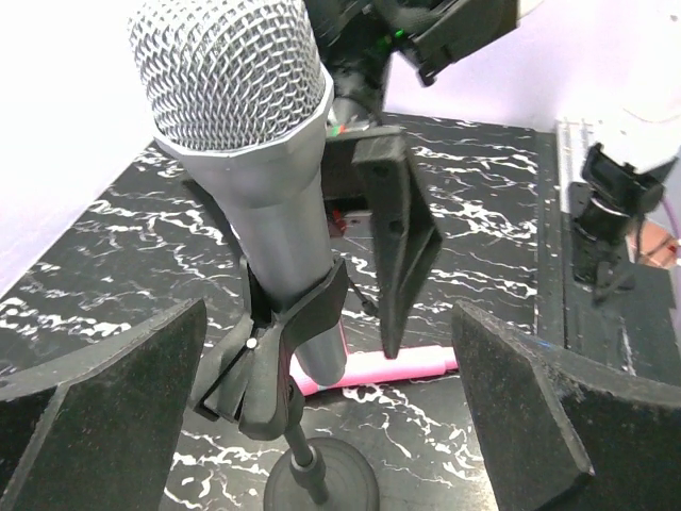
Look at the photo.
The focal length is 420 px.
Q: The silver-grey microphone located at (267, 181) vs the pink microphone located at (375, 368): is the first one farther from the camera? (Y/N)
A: N
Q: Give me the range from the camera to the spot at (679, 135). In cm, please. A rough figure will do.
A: Approx. 43cm
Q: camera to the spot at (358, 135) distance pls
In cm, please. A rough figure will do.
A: Approx. 19cm
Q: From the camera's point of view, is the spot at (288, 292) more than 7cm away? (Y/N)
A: Y
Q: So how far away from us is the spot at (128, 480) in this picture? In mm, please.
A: Approx. 94mm
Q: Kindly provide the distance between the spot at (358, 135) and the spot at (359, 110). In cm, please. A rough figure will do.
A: Approx. 6cm
